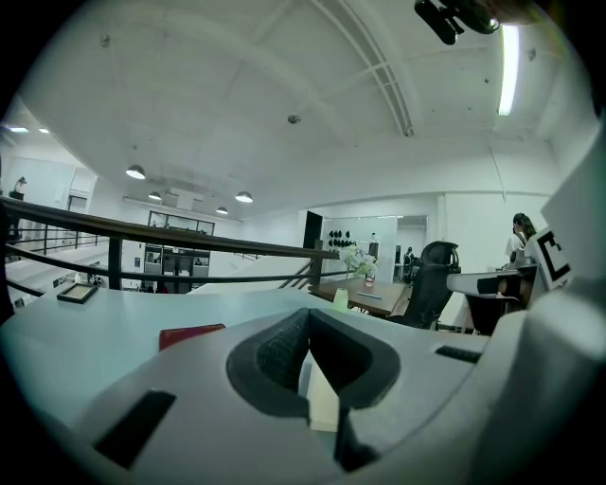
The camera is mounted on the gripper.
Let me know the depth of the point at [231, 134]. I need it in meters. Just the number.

2.53

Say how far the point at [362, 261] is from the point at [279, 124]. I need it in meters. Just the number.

3.22

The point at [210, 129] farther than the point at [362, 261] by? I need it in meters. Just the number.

1.82

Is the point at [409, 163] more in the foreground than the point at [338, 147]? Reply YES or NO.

YES

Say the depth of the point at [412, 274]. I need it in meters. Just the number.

3.87

